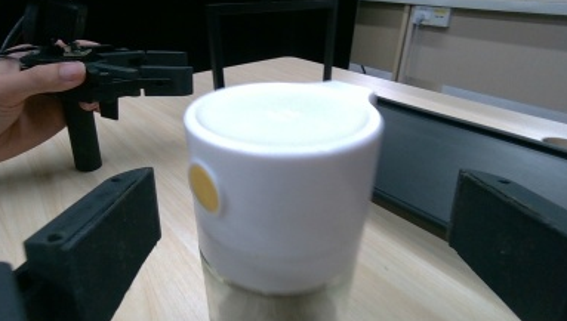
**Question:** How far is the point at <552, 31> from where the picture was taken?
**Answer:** 112.2 centimetres

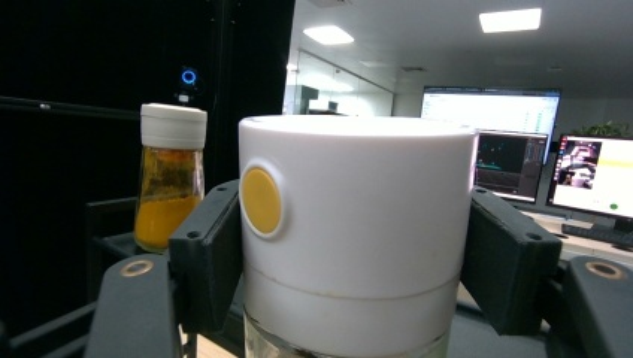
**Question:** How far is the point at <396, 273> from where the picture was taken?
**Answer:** 6.8 centimetres

